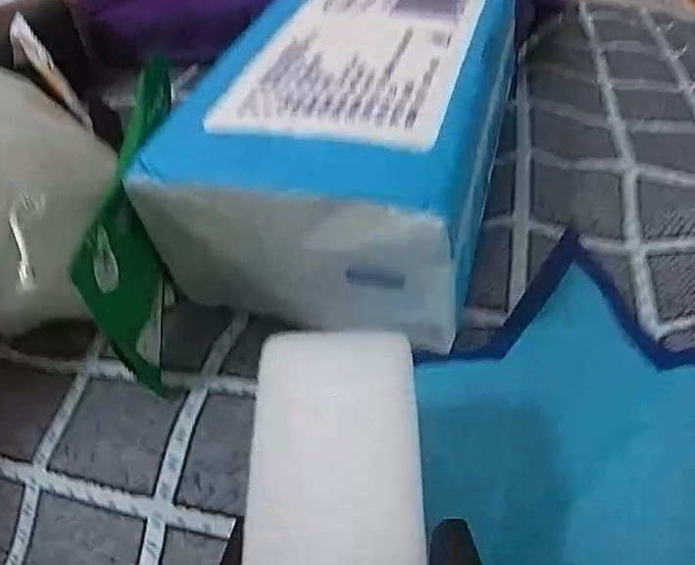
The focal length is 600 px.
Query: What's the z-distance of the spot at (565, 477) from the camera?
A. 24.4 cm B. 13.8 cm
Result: B. 13.8 cm
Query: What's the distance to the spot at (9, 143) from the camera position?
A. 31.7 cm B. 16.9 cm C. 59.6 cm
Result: B. 16.9 cm
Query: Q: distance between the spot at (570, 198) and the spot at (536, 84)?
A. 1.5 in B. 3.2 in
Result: B. 3.2 in
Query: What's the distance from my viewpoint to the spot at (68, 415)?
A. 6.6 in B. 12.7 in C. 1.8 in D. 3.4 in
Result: A. 6.6 in
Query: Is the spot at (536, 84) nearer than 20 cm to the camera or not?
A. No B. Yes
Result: A. No
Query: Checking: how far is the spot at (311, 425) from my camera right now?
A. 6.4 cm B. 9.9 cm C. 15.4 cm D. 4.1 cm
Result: B. 9.9 cm
